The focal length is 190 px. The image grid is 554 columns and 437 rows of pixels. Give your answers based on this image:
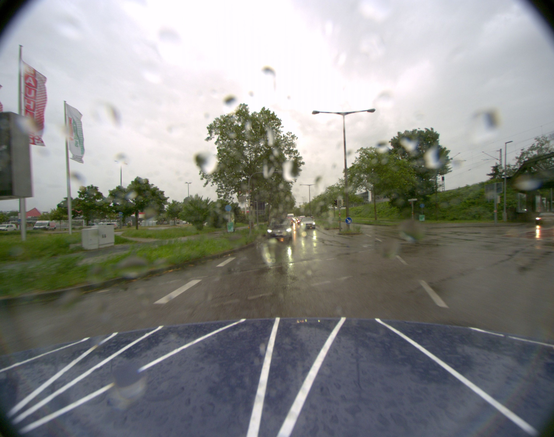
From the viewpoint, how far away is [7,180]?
21.3 feet

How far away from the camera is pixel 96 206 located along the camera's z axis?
31717 millimetres

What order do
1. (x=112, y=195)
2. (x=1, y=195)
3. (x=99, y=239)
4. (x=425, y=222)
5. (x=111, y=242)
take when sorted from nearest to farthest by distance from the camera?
(x=1, y=195)
(x=99, y=239)
(x=111, y=242)
(x=112, y=195)
(x=425, y=222)

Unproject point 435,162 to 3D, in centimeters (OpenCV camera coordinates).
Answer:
(2741, -1012, 3377)

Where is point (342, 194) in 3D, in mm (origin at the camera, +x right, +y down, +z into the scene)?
(15979, -6422, 47920)

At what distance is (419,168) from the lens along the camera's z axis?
33.5 metres

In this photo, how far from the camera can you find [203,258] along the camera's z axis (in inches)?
307

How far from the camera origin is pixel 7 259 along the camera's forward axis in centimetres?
835

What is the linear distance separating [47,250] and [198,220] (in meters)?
16.9

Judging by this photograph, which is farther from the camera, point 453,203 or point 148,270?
point 453,203

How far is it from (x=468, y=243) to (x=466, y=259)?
15.3 feet

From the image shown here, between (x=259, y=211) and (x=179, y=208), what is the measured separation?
3834 cm

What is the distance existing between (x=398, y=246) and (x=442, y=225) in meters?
19.9

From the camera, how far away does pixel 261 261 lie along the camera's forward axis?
25.3ft

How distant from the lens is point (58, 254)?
9211 millimetres

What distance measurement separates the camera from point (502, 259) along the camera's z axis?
22.3 feet

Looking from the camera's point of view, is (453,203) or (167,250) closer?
(167,250)

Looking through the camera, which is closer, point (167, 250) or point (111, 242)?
point (167, 250)

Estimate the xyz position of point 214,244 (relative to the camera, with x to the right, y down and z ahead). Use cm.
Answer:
(-324, 123, 988)

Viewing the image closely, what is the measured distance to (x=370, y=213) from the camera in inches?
2494

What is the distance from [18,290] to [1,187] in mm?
4750

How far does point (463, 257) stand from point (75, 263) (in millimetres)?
13034

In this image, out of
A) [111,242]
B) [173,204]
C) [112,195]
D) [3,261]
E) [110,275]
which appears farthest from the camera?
[173,204]
